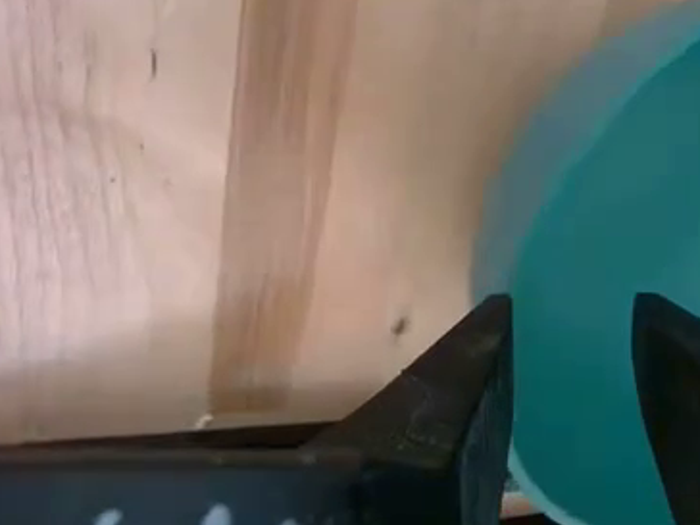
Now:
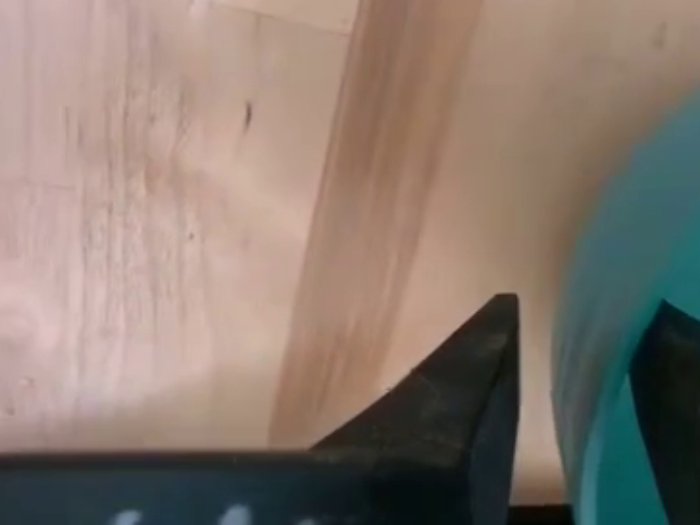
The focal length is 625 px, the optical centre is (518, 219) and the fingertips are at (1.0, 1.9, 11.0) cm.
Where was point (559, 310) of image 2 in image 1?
[478, 249]
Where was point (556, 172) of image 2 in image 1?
[458, 104]
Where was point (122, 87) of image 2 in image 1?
[26, 39]
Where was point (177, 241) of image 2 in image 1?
[100, 185]
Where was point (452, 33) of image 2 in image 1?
out of view
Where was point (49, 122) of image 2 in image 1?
out of view
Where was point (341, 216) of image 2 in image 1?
[255, 152]
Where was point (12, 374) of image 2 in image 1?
out of view
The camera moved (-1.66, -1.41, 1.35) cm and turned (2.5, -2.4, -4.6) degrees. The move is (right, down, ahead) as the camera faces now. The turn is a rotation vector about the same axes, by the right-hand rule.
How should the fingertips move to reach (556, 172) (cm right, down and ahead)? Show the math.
Match in image 1: (458, 104)
Lens distortion: small
With the camera's turn undone = (458, 104) rotated by (-2.5, 2.4, 4.6) degrees = (493, 129)
Disparity in x = 493 - 556 = -63 px
Pixels from centre = 493 - 518 = -25 px
Depth = (focal length * move right - pixels from centre * move ahead) / disparity = (625 * (-1.66) - (-25) * 1.35) / (-63) = (-1037.5 - (-33.75)) / (-63) = -1003.75 / (-63) = 15.9 cm
Right of the camera = (x - centre x) * depth / focal length = (556 - 518) * 15.9 / 625 = 1.0 cm
Down from the camera = (y - centre y) * depth / focal length = (172 - 219) * 15.9 / 625 = -1.2 cm
Offset = (right, down, depth) - fingertips = (1.0, -1.2, 15.9) - (1.0, 1.9, 11.0) = (0.0, -3.1, 4.9) cm
Would the fingertips close on that exact spot? no
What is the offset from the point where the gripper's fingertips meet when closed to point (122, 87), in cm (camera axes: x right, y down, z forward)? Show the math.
Match in image 1: (26, 39)
Lens distortion: small
With the camera's turn undone = (26, 39) rotated by (-2.5, 2.4, 4.6) degrees = (87, 37)
Disparity in y = 37 - 87 = -50 px
Pixels from centre = 37 - 219 = -182 px
Depth = (focal length * move down - pixels from centre * move ahead) / disparity = (625 * (-1.41) - (-182) * 1.35) / (-50) = (-881.25 - (-245.7)) / (-50) = -635.55 / (-50) = 12.7 cm
Right of the camera ≈ -8.2 cm
Down from the camera ≈ -2.7 cm
Offset = (right, down, depth) - fingertips = (-8.2, -2.7, 12.7) - (1.0, 1.9, 11.0) = (-9.2, -4.6, 1.7) cm
Would the fingertips close on that exact spot? no
